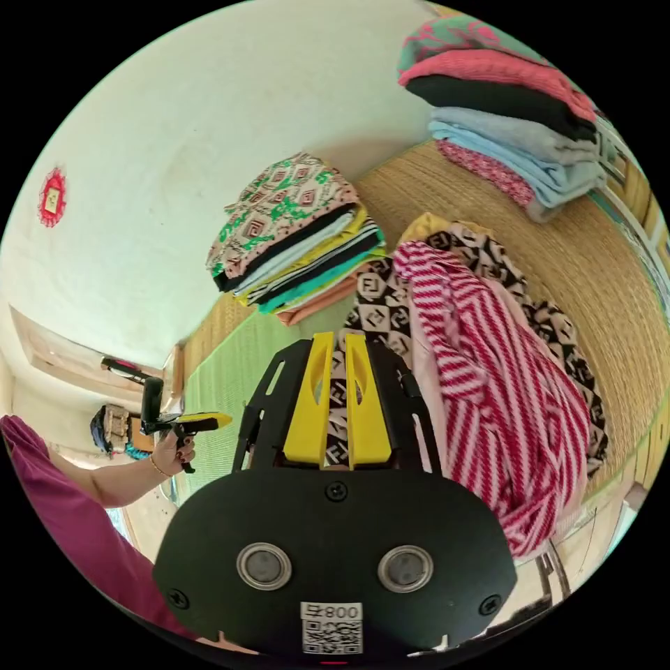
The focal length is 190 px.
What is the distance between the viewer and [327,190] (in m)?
0.328

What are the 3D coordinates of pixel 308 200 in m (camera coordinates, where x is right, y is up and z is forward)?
(-0.056, 0.300, 0.351)

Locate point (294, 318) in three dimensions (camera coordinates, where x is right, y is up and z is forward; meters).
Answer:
(-0.130, 0.073, 0.620)

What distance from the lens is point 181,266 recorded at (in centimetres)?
78.0

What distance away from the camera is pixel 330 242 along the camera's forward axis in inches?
15.51

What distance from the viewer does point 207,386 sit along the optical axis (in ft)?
3.362

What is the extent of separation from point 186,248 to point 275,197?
0.650m

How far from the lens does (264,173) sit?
516 millimetres

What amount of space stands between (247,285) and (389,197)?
1.746 feet

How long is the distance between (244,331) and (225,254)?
48.7 cm

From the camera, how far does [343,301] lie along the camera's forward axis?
1.840 ft

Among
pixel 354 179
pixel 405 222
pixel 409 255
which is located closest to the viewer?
pixel 409 255

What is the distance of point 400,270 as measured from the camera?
363mm

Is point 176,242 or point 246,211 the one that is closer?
point 246,211

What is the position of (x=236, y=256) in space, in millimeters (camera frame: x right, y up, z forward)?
(-238, 203, 407)

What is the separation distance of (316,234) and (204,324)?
1.190 metres

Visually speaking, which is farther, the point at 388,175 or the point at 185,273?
the point at 185,273

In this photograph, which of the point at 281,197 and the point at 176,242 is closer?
the point at 281,197

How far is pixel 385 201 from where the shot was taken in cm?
53.6

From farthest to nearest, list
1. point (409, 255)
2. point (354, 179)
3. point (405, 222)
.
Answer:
point (354, 179), point (405, 222), point (409, 255)

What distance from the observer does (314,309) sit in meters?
0.585

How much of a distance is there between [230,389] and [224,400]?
0.313 feet

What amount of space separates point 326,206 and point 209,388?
114.3cm
